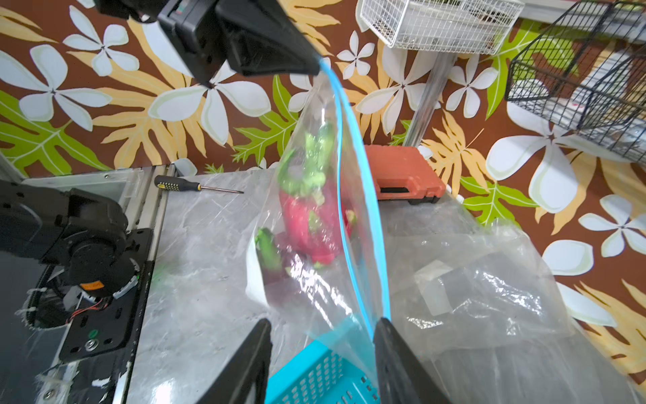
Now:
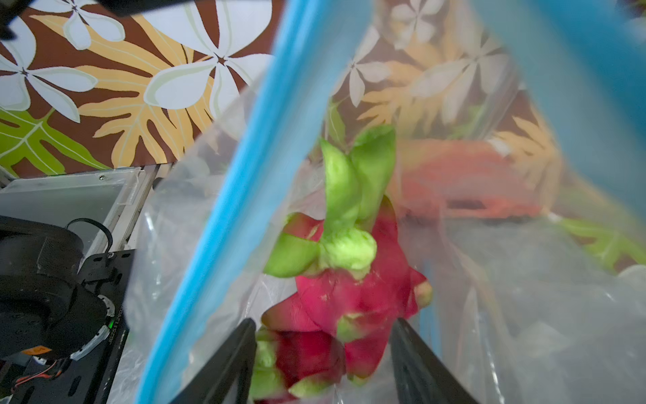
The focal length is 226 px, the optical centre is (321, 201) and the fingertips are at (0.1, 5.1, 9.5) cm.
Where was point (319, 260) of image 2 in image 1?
[300, 191]
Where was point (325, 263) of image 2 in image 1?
[303, 192]
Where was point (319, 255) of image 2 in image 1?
[300, 188]
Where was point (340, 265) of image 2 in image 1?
[309, 191]
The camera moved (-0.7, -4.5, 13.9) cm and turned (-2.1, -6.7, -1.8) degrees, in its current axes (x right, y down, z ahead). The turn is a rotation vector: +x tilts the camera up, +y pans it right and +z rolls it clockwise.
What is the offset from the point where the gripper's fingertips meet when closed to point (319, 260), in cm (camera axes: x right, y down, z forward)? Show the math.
In image 1: (300, 191)
Lens distortion: small, but non-square pixels can throw off triangulation
Depth ≈ 11.7 cm
Right of the camera ≈ -0.1 cm
Down from the camera ≈ 2.8 cm
Offset = (right, down, depth) - fingertips = (-0.1, 2.8, 11.7) - (0.1, 5.1, 9.5) = (-0.2, -2.3, 2.2) cm
Is that point where the fingertips would close? no
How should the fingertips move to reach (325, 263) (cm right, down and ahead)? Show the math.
In image 1: (303, 192)
Lens distortion: small, but non-square pixels can throw off triangulation
Depth ≈ 11.6 cm
Right of the camera ≈ 0.2 cm
Down from the camera ≈ 2.9 cm
Offset = (right, down, depth) - fingertips = (0.2, 2.9, 11.6) - (0.1, 5.1, 9.5) = (0.1, -2.2, 2.1) cm
Is that point where the fingertips would close? no
